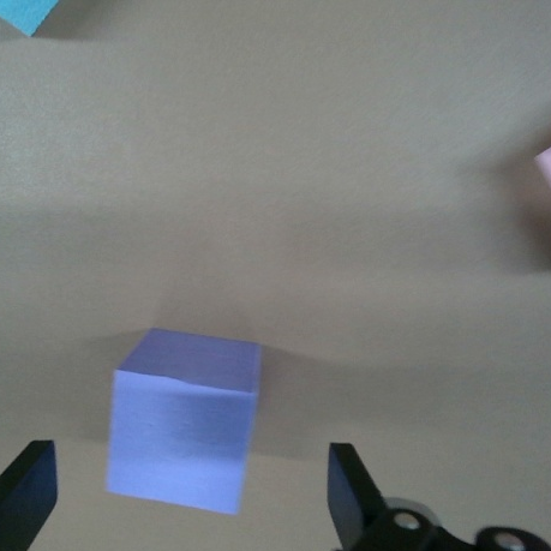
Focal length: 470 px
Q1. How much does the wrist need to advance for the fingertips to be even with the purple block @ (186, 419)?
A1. 3.2 centimetres

